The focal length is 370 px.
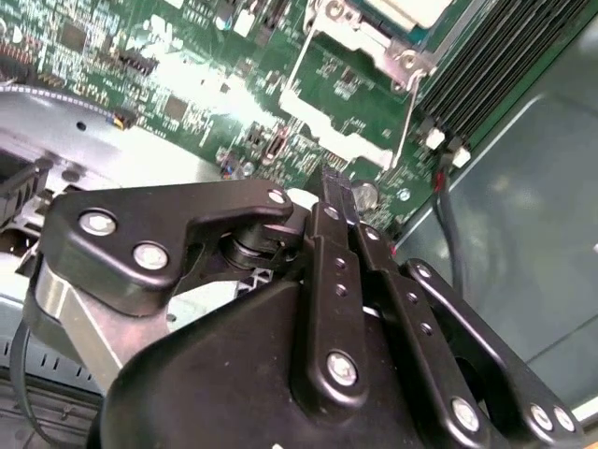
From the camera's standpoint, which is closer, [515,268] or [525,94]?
[515,268]

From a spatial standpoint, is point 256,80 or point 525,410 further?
point 256,80

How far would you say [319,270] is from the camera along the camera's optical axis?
0.089m

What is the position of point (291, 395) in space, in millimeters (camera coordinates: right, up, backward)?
(-1, -30, -64)

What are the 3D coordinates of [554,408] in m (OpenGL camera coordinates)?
(0.062, -0.045, -0.088)

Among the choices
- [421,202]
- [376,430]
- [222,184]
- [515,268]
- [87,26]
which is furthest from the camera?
[421,202]

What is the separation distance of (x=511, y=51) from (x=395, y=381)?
18.6 cm

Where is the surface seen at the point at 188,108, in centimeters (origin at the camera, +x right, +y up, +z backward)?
(-6.1, 6.4, -20.6)

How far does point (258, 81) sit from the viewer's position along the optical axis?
0.198 m

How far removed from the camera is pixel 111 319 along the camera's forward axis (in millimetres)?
69

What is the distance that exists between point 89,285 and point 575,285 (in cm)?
15.8

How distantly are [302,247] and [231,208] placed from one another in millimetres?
27

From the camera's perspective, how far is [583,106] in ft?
0.552

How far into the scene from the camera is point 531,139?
0.614 feet

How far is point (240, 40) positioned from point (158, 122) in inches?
2.59

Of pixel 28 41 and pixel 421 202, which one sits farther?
pixel 421 202

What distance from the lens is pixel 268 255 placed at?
115mm

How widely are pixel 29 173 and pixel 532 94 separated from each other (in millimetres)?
257

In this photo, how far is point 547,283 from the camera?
146mm

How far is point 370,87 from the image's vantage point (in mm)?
200

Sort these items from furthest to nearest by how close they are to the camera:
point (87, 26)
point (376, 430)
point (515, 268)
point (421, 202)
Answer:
point (421, 202) > point (87, 26) > point (515, 268) > point (376, 430)

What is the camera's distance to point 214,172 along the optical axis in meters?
0.232

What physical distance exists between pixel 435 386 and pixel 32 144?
0.264m
